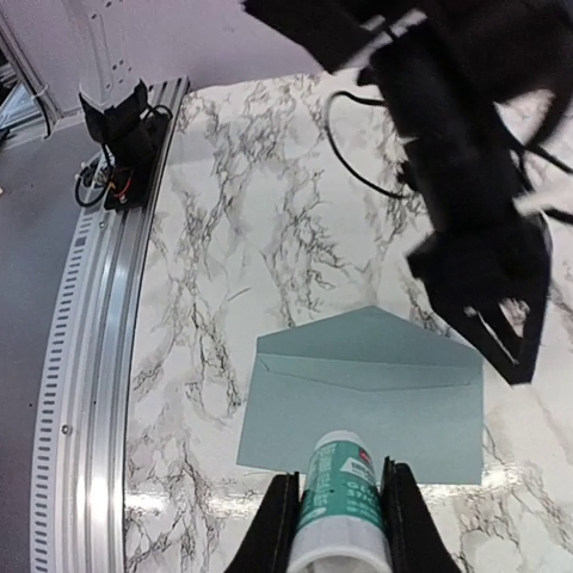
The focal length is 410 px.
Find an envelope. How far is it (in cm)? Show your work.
Pixel: (363, 373)
Opposite edges: (251, 383), (483, 402)
Size in the image = sqrt((483 - 251)^2 + (402 - 383)^2) = 233 px
Real size: about 22.0 cm
Distance = focal length * real size / size in the image = 410 * 22.0 / 233 = 38.7 cm
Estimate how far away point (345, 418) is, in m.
0.359
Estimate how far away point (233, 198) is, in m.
0.502
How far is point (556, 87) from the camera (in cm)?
14.7
